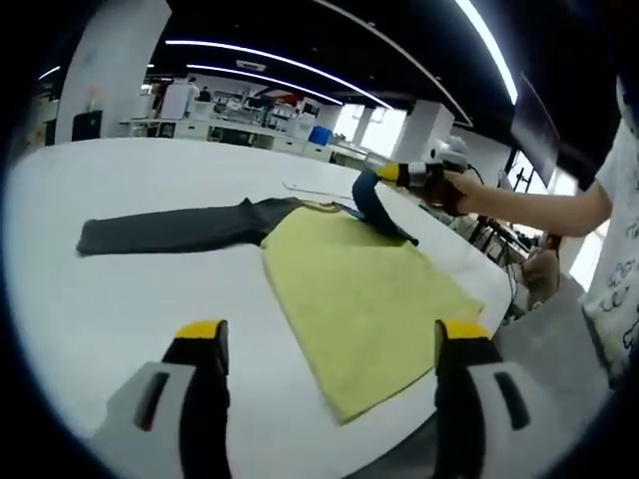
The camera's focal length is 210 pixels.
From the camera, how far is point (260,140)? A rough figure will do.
approx. 2.7 m
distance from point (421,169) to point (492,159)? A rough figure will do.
approx. 5.5 m
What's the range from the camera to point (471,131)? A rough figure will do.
approx. 4.1 m
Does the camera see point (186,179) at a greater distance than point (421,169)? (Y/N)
Y
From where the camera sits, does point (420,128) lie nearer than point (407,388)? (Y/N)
N
